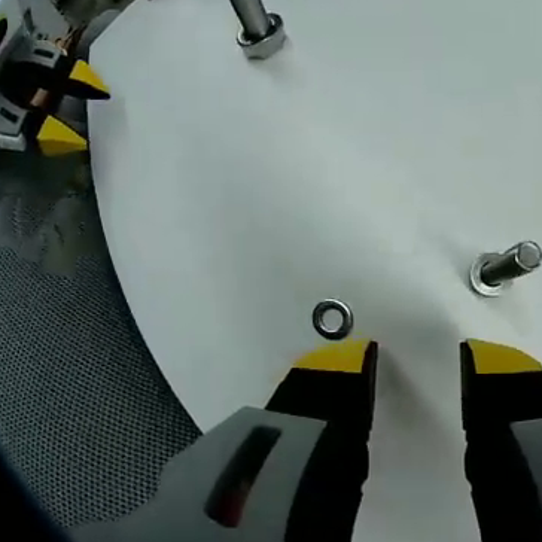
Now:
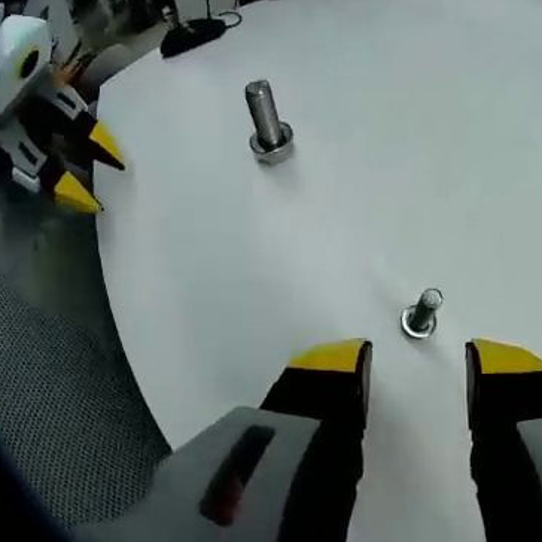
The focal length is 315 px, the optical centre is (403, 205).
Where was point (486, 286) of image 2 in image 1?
[519, 165]
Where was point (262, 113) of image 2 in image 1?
[244, 2]
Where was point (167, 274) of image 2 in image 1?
[159, 198]
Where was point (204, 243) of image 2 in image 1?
[195, 155]
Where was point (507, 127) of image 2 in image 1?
[526, 2]
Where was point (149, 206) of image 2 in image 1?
[140, 134]
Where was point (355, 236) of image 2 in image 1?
[359, 116]
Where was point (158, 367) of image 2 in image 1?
[155, 302]
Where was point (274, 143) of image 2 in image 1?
[262, 34]
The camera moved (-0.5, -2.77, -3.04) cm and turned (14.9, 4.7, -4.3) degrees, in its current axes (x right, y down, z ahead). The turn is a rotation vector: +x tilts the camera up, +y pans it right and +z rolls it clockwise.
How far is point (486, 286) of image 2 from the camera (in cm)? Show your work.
In image 1: (519, 165)
Lens distortion: too large to triangulate
Estimated depth ≈ 19.8 cm
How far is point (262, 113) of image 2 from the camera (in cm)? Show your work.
In image 1: (244, 2)
Lens distortion: too large to triangulate
Estimated depth ≈ 20.3 cm
